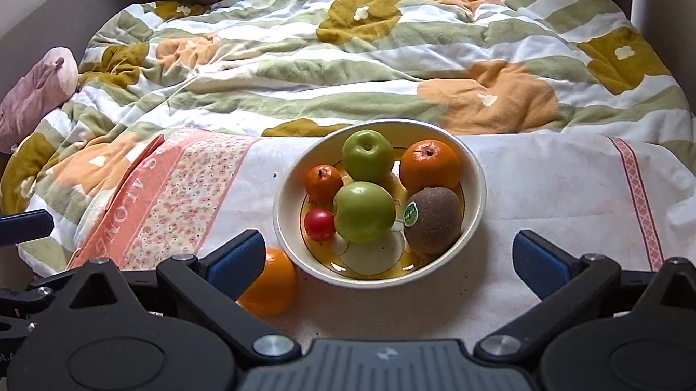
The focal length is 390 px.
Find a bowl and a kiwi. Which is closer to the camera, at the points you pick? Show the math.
Bowl: at (401, 133), depth ≈ 41.9 cm
Kiwi: at (433, 215), depth ≈ 30.7 cm
Depths: 30.7 < 41.9
Closer: kiwi
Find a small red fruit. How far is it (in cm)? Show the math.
Location: (318, 221)
Opposite edges: (318, 207), (320, 242)
Span in the image = √((320 - 318)² + (242 - 207)²) = 35 px
Physical span ≈ 3.2 cm
Depth = focal length · physical span / span in the image = 390 · 3.2 / 35 = 35.7 cm
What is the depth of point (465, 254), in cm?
32.7
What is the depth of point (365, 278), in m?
0.318
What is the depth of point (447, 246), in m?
0.304
